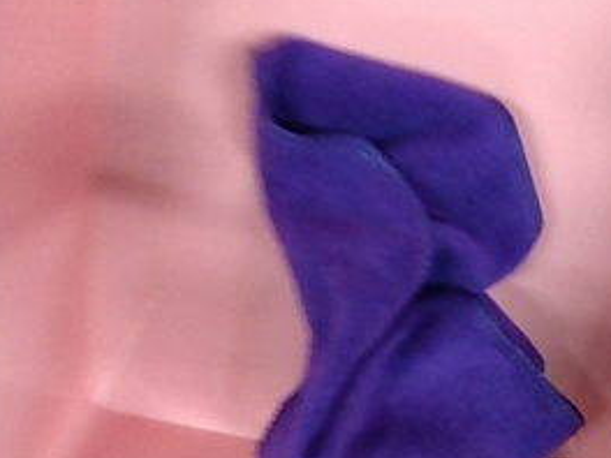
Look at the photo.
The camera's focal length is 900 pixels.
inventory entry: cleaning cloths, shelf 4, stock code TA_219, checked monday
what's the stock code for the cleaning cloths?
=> TA_219
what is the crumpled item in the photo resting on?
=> it's lying on a pink surface.
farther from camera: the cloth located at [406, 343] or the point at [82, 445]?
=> My answer is the point at [82, 445].
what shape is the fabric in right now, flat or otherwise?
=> it's folded over and twisted into an irregular shape, not laid flat.
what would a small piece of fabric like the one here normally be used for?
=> wiping or cleaning things
